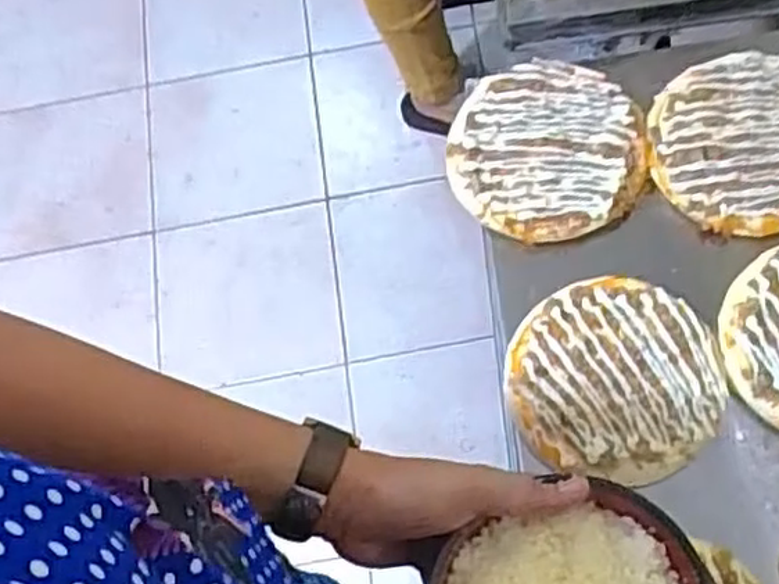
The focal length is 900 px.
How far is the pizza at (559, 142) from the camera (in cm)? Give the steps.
Endpoints: (444, 153), (648, 153)
Real size ≈ 15.8 cm
Apparent size = 648 − 444 = 204 px
Depth = focal length × real size ÷ apparent size = 900 × 15.8 ÷ 204 = 69.7 cm
